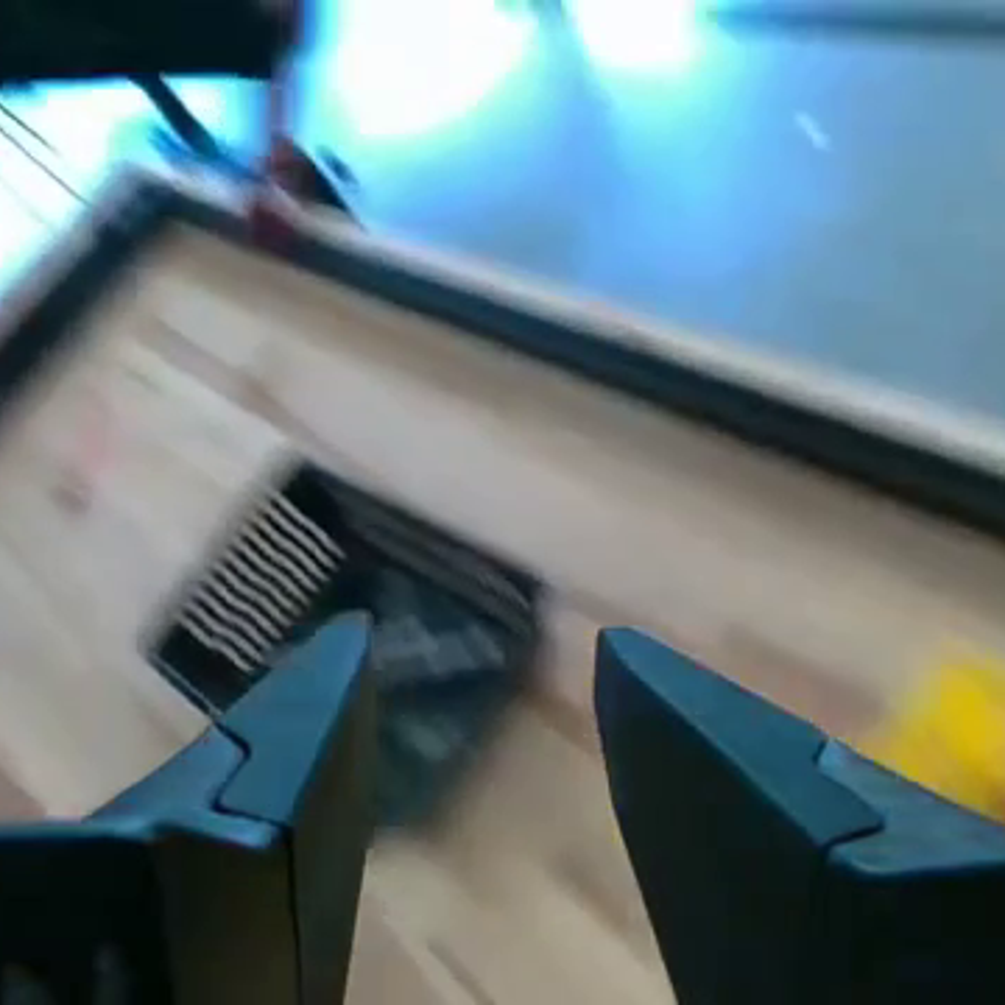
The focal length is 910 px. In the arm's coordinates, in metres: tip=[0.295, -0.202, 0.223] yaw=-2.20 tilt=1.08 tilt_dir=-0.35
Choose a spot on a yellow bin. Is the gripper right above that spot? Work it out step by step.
Yellow bin: at (984, 738)
Where the gripper would land: (802, 978)
Offset right in the picture ~ 0.067 m
Offset up in the picture ~ 0.052 m
Picture right, in the arm's axes = (cos(yaw), sin(yaw)) = (cos(-2.20), sin(-2.20)) = (-0.589, -0.808)
Picture up, in the arm's axes = (-sin(yaw), cos(yaw)) = (0.808, -0.589)
Move = offset right * picture right + offset up * picture up = 0.067 * (-0.589, -0.808) + 0.052 * (0.808, -0.589) = (0.003, -0.085) m
New position = tip + move = (0.295, -0.202) + (0.003, -0.085) = (0.298, -0.287) m
Distance to move = sqrt(0.003**2 + (-0.085)**2) = 0.085 m
Lined up (within 0.02 m)? 0.085 >= 0.02, so no
